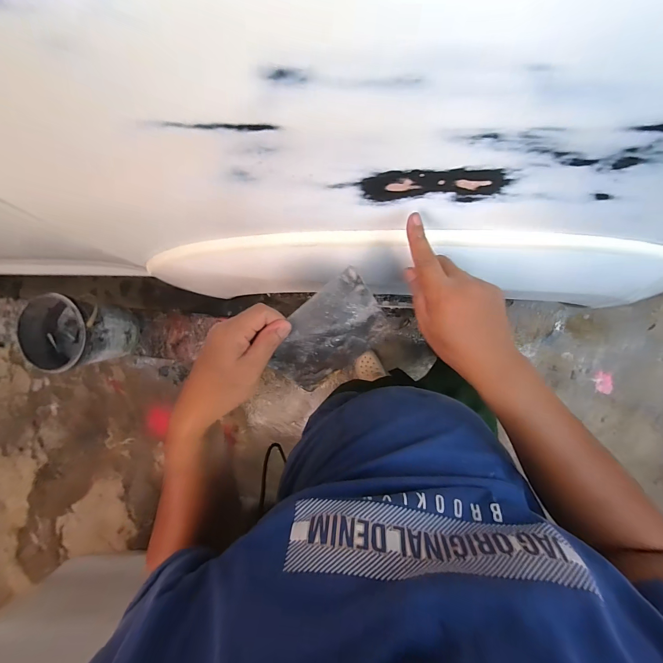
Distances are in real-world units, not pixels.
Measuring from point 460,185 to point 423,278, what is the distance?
91 millimetres

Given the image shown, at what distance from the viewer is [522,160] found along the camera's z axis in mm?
277

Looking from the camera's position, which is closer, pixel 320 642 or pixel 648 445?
pixel 320 642

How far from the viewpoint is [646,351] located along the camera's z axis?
4.276ft

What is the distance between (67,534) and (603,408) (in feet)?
8.913

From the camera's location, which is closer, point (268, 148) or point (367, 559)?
point (367, 559)

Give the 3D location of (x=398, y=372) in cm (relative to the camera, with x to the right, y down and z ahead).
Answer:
(14.0, 8.5, 67.0)

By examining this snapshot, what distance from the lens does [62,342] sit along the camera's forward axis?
1061 millimetres

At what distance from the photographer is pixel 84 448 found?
1785 millimetres

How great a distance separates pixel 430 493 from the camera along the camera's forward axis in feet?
0.952

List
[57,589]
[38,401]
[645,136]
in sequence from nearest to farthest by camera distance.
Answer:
[645,136] < [57,589] < [38,401]

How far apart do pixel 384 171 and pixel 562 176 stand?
16.0 cm

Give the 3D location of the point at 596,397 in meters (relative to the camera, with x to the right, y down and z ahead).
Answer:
(1.083, 0.270, 1.309)

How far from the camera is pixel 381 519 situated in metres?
0.268

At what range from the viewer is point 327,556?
0.239m

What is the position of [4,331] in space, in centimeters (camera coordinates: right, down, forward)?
(-130.9, -0.1, 128.4)

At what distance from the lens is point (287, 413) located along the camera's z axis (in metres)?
1.524

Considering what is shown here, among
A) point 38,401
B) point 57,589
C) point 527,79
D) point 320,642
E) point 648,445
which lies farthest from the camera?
point 38,401

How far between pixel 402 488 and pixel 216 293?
0.480 m

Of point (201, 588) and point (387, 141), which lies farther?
point (387, 141)

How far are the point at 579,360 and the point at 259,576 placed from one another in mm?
1517

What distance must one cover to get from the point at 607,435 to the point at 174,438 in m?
1.611

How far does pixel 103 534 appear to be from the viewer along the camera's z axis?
1748 millimetres
